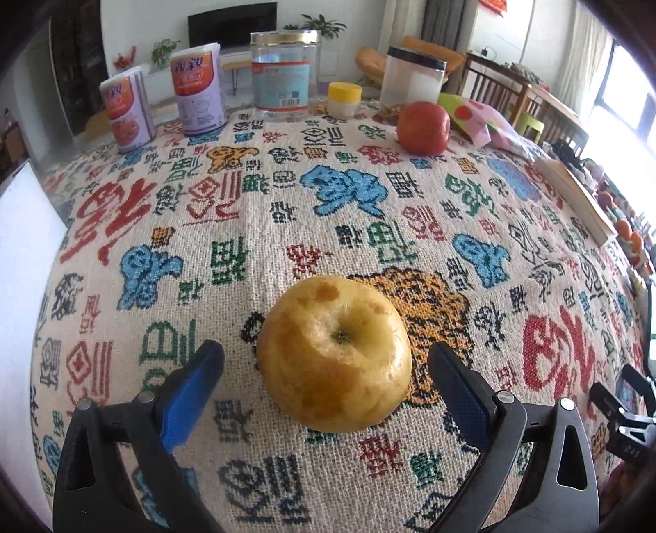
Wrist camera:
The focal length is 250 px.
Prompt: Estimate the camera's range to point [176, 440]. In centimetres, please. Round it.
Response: 6

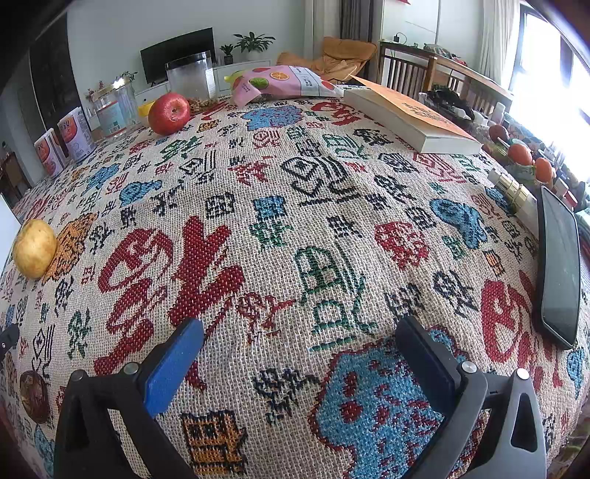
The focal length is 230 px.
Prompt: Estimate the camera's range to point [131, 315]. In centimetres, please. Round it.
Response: 11

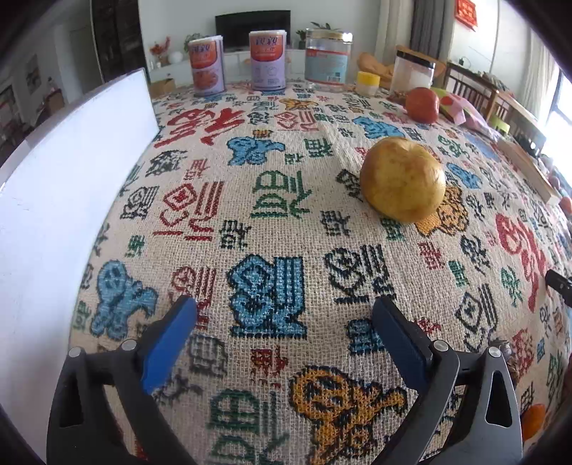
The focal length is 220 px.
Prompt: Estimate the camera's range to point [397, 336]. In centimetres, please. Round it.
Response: 8

